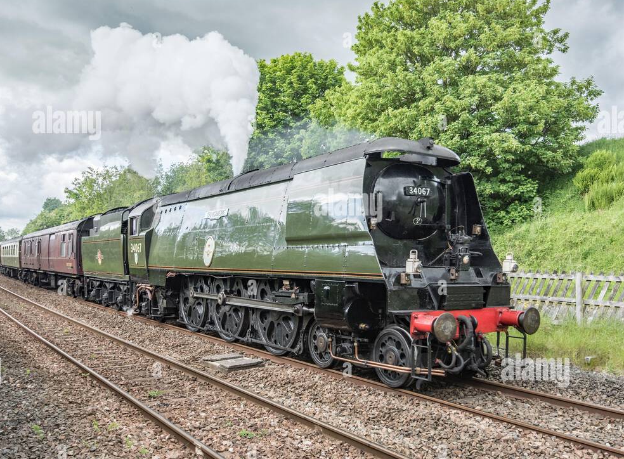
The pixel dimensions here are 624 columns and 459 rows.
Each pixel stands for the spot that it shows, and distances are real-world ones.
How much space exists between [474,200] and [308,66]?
21449 mm

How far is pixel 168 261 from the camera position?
1239 centimetres

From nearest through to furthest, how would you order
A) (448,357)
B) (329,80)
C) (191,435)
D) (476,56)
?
(191,435) → (448,357) → (476,56) → (329,80)

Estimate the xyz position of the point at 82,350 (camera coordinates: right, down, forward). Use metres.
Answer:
(-4.45, 2.35, 9.67)

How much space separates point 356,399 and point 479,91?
11.5 metres

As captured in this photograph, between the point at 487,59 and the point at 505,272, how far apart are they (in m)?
10.4

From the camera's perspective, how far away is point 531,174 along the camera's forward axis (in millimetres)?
15570

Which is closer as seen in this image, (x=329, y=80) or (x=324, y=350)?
(x=324, y=350)

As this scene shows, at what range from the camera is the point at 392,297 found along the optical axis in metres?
5.92

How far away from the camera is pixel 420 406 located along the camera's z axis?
18.5ft

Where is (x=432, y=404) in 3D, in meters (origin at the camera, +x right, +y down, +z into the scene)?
(1.45, 2.12, 5.67)

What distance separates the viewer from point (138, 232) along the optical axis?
1421 cm

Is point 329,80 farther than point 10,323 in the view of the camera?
Yes

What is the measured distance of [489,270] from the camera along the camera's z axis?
7.20m

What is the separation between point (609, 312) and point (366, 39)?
14.7 metres

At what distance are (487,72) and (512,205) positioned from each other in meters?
4.40

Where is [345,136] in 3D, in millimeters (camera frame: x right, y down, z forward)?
(1311, -3607, 18605)

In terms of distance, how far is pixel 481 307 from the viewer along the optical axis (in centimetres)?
664

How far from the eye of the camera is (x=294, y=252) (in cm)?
768

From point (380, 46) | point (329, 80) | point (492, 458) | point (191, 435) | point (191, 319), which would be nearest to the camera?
point (492, 458)

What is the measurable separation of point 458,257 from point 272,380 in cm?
327

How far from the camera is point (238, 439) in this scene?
4.92 m

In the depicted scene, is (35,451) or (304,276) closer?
(35,451)
